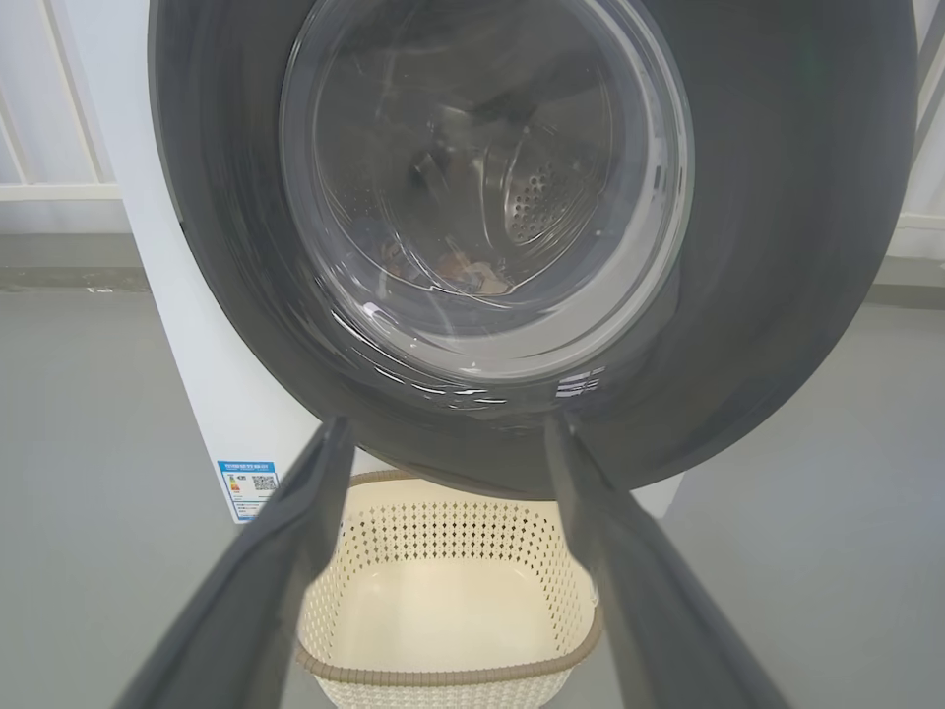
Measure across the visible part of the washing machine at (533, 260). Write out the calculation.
Actual span ≈ 52.8 cm
Opposite edges: (143, 260), (880, 260)
Span in pixels = 880 − 143 = 737 px
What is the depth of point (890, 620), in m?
0.52
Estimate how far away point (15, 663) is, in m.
0.46
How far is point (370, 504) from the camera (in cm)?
54.2
